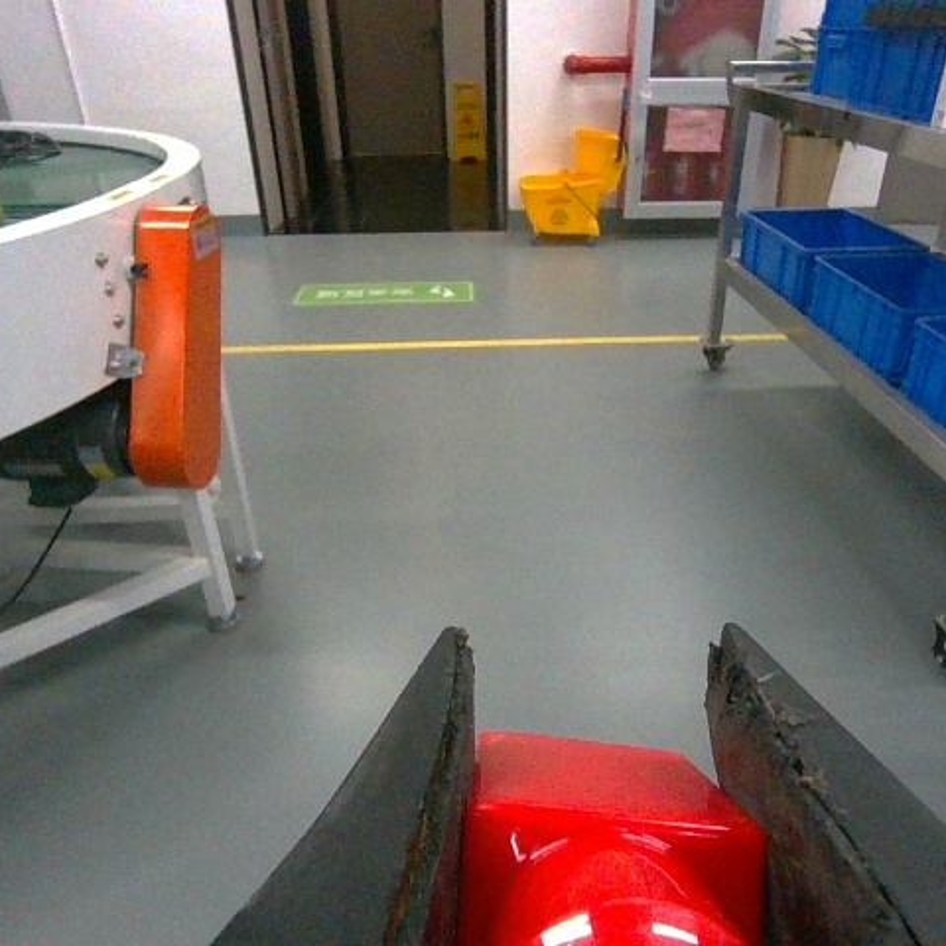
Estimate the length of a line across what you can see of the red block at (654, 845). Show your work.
True size ≈ 3.0 cm
Edges: (466, 837), (765, 851)
Apparent size = √((765 - 466)² + (851 - 837)²) = 299 px
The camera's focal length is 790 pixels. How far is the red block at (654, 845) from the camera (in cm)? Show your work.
Depth = focal length · true size / apparent size = 790 · 3.0 / 299 = 7.9 cm
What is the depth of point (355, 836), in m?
0.07
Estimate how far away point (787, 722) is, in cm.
7.6
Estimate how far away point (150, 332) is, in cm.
119.5
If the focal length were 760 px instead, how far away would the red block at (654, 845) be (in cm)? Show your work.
Depth = focal length · true size / apparent size = 760 · 3.0 / 299 = 7.6 cm
